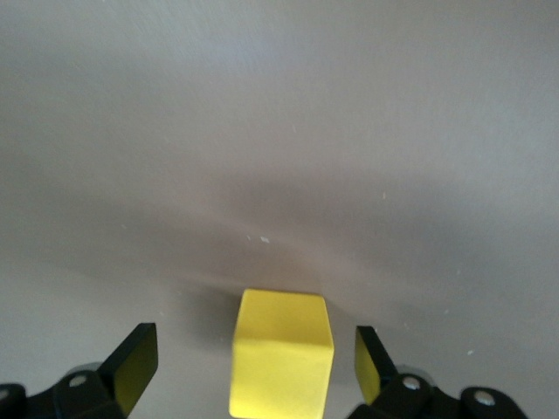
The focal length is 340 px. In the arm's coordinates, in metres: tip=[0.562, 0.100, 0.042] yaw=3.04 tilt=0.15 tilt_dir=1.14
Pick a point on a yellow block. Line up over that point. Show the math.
Yellow block: pixel (282, 342)
Where the gripper would land: (261, 318)
Error right in the picture ~ 0.012 m
Error up in the picture ~ -0.005 m
Picture right, in the arm's axes = (cos(yaw), sin(yaw)) = (cos(3.04), sin(3.04)) = (-0.995, 0.101)
Picture up, in the arm's axes = (-sin(yaw), cos(yaw)) = (-0.101, -0.995)
Move = error right * picture right + error up * picture up = 0.012 * (-0.995, 0.101) + (-0.005) * (-0.101, -0.995) = (-0.011, 0.006) m
Goal = tip + move = (0.562, 0.100) + (-0.011, 0.006) = (0.551, 0.106) m
Distance to move = sqrt((-0.011)**2 + 0.006**2) = 0.013 m
Lined up before moving (within 0.02 m)? 0.013 < 0.02, so yes
